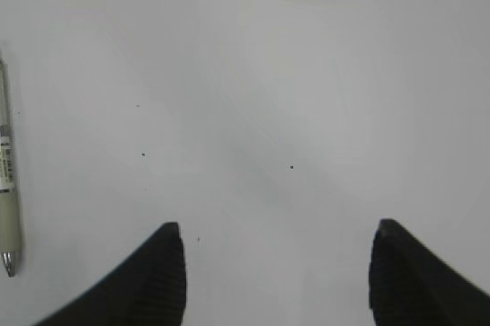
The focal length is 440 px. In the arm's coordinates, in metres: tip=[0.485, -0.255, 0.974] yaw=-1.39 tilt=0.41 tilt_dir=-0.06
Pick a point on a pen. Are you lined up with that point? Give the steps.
Pen: at (3, 186)
Where the gripper would land: (243, 169)
Error right in the picture ≈ -0.152 m
Error up in the picture ≈ -0.008 m
Picture right, in the arm's axes = (cos(yaw), sin(yaw)) = (cos(-1.39), sin(-1.39)) = (0.180, -0.984)
Picture up, in the arm's axes = (-sin(yaw), cos(yaw)) = (0.984, 0.180)
Move = error right * picture right + error up * picture up = -0.152 * (0.180, -0.984) + (-0.008) * (0.984, 0.180) = (-0.035, 0.148) m
Target = tip + move = (0.485, -0.255) + (-0.035, 0.148) = (0.450, -0.107) m
Distance to move = sqrt((-0.035)^2 + 0.148^2) = 0.152 m
Lined up (within 0.02 m)? 0.152 >= 0.02, so no
